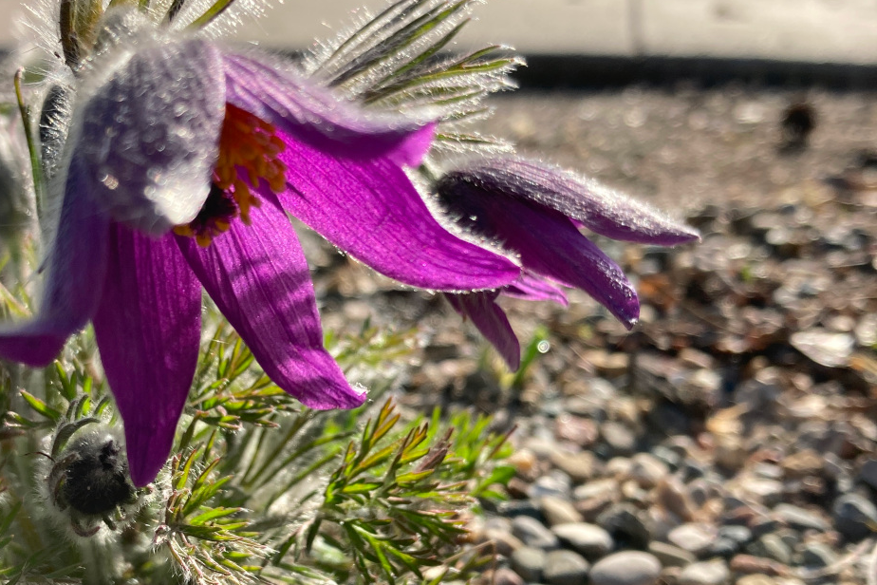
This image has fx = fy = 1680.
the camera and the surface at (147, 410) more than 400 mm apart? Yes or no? no
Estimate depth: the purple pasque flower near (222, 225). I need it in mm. About 221 mm.
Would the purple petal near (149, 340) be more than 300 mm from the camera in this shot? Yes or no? no
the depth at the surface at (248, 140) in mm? I'd estimate 221 mm.
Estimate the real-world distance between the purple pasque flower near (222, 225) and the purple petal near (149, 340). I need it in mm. 18 mm or so.
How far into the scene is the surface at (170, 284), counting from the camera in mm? Its depth is about 220 mm.
